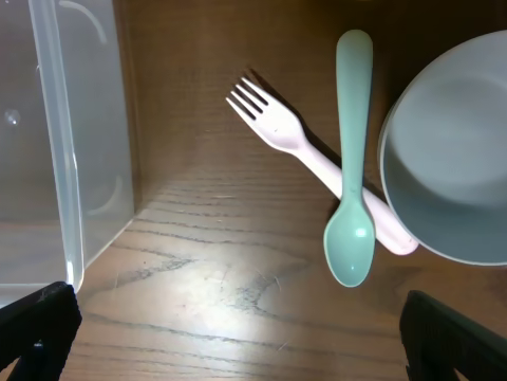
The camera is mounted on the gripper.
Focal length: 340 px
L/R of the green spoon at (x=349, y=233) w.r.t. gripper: right
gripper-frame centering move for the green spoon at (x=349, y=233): right by 76 mm, down by 51 mm
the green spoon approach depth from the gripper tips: 125 mm
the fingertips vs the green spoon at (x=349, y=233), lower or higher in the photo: lower
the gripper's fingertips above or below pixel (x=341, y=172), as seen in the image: below
